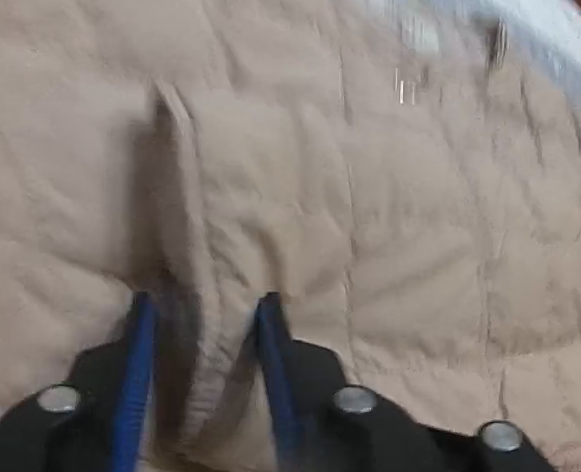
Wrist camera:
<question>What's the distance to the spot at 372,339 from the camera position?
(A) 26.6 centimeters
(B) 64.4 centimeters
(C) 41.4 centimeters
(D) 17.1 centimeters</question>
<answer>(D) 17.1 centimeters</answer>
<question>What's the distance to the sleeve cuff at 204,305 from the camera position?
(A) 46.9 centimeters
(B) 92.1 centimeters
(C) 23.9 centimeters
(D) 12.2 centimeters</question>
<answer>(D) 12.2 centimeters</answer>
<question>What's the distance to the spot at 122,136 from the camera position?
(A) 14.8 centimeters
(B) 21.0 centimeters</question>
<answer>(A) 14.8 centimeters</answer>
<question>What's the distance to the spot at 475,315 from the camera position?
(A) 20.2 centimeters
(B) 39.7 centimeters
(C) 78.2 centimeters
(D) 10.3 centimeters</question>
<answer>(A) 20.2 centimeters</answer>
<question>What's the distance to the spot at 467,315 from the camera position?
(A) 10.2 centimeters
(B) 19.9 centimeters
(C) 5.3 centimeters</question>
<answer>(B) 19.9 centimeters</answer>
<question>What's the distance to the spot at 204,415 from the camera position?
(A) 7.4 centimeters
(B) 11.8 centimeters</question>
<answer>(B) 11.8 centimeters</answer>
